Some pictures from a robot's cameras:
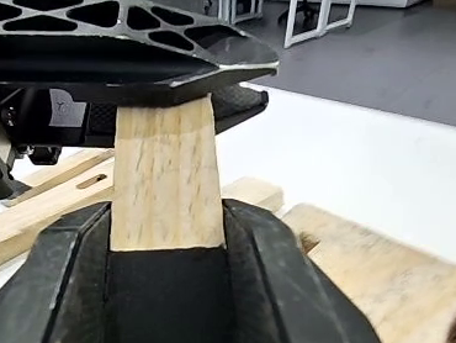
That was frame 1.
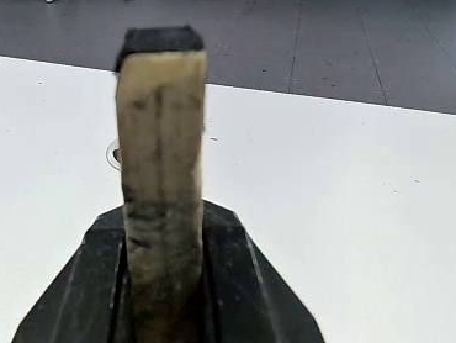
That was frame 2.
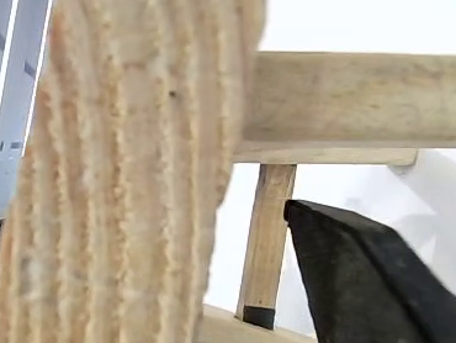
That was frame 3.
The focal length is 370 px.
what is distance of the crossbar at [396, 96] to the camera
85 millimeters
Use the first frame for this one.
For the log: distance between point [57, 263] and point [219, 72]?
66 millimeters
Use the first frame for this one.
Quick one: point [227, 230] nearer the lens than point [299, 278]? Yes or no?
No
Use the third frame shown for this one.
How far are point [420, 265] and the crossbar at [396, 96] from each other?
35 millimeters
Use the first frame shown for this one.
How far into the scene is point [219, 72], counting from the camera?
103 millimeters
